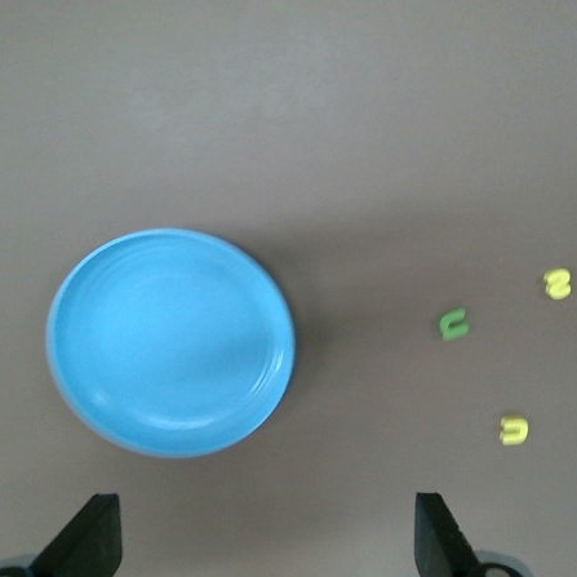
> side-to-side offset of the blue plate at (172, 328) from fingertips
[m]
Approximately 0.099m left.
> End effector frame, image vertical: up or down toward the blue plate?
Move the hand up.
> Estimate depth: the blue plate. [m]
About 0.424m from the camera.
